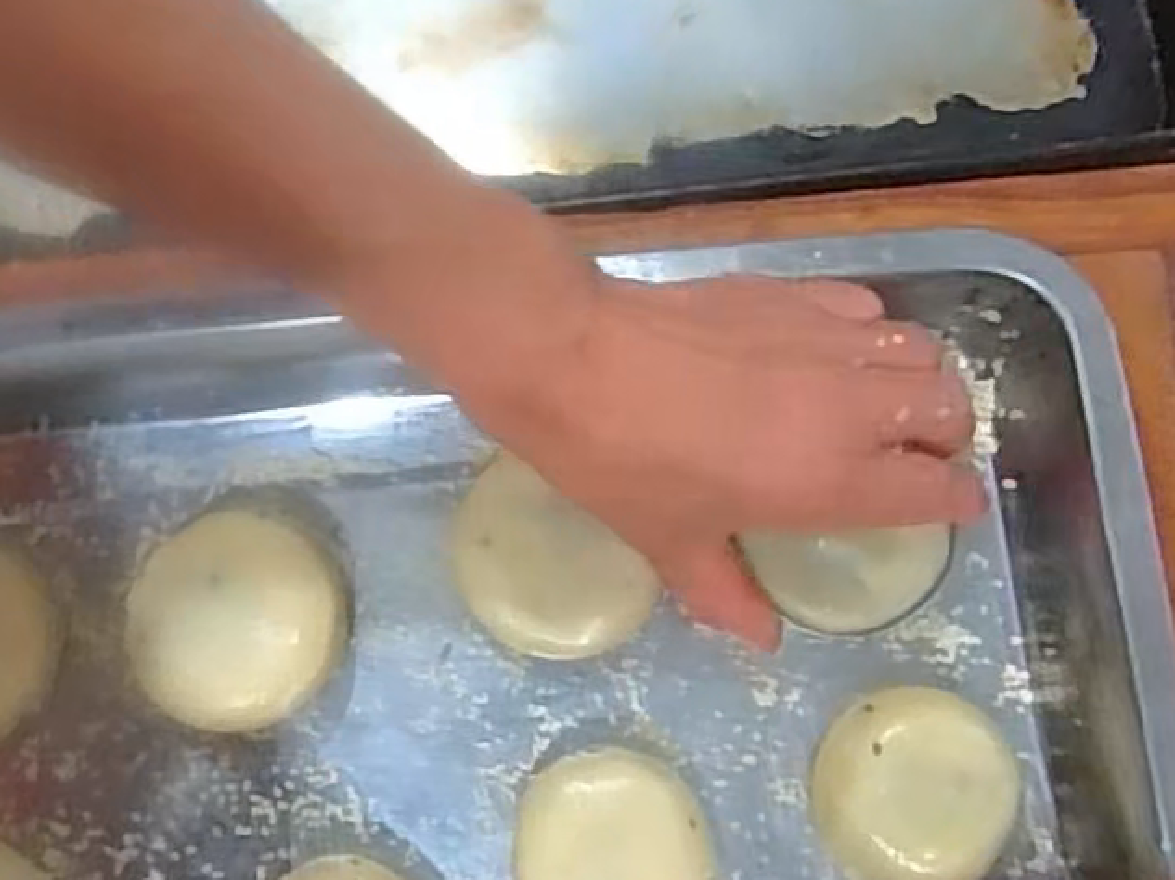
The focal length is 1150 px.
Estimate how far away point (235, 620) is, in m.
0.32
